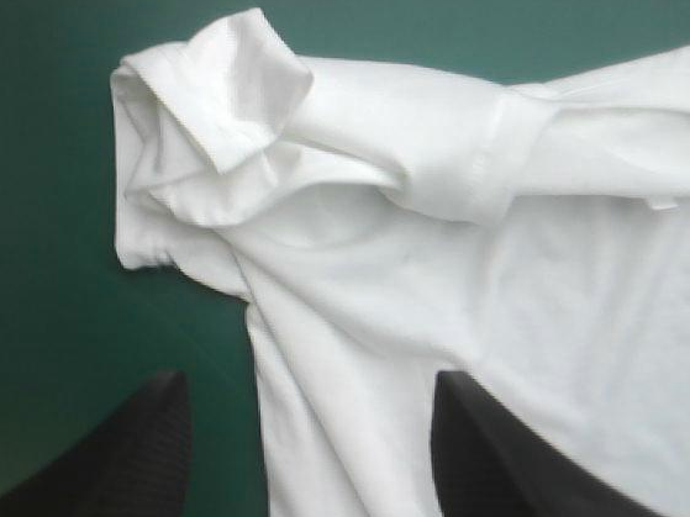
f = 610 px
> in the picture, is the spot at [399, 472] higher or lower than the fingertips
lower
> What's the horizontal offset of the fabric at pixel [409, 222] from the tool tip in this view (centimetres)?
right: 5
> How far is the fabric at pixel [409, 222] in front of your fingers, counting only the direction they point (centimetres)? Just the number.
18
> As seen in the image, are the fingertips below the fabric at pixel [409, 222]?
yes
